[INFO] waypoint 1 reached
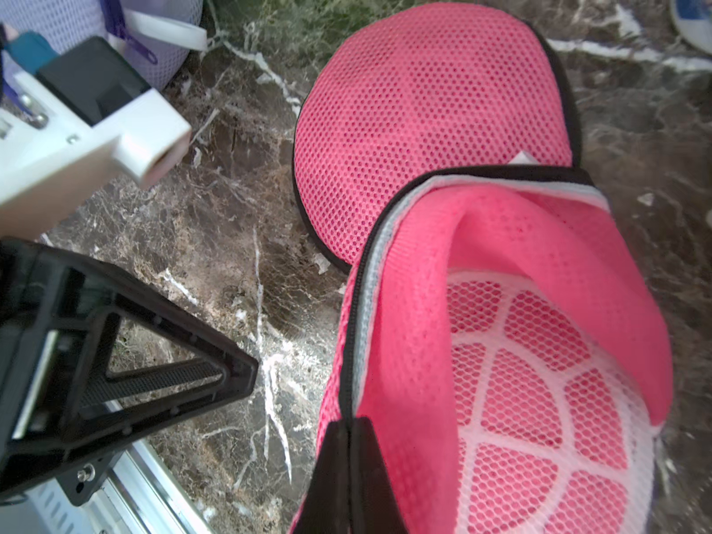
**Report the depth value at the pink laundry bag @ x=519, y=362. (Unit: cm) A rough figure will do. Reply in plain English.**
The scene depth at the pink laundry bag @ x=519, y=362 is 15 cm.

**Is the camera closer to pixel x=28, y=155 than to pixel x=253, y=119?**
Yep

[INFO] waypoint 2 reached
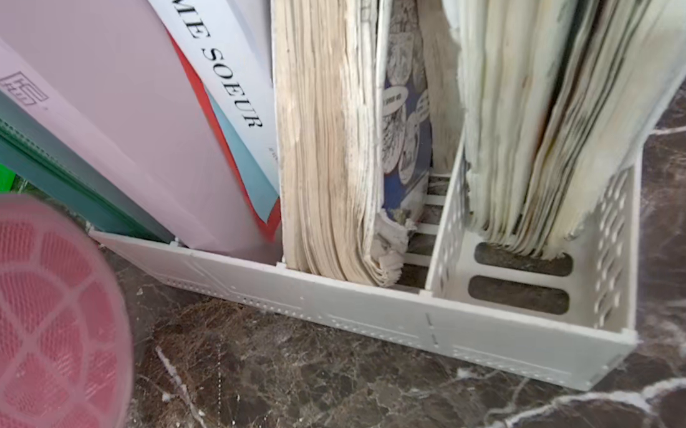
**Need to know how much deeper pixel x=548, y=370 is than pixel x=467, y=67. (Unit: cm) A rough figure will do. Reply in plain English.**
Depth-wise, pixel x=548, y=370 exceeds pixel x=467, y=67 by 5 cm.

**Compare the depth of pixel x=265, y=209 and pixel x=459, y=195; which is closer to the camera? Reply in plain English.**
Out of pixel x=265, y=209 and pixel x=459, y=195, closest to the camera is pixel x=459, y=195.

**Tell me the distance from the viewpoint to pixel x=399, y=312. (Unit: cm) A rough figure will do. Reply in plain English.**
Pixel x=399, y=312 has a depth from the camera of 23 cm.

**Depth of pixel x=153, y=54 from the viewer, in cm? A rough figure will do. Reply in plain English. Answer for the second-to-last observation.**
The image puts pixel x=153, y=54 at a depth of 20 cm.

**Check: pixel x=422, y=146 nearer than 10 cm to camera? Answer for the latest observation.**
Nope

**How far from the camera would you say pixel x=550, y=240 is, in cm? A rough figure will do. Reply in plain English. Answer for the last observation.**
The camera is separated from pixel x=550, y=240 by 26 cm.

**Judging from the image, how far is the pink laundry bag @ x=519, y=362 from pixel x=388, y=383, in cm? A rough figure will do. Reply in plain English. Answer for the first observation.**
A straight line from the pink laundry bag @ x=519, y=362 to pixel x=388, y=383 would be 9 cm long.

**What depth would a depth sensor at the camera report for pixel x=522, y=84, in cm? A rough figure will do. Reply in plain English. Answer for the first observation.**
In camera coordinates, pixel x=522, y=84 has a depth of 17 cm.

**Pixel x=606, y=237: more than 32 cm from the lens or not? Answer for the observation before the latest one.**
Nope

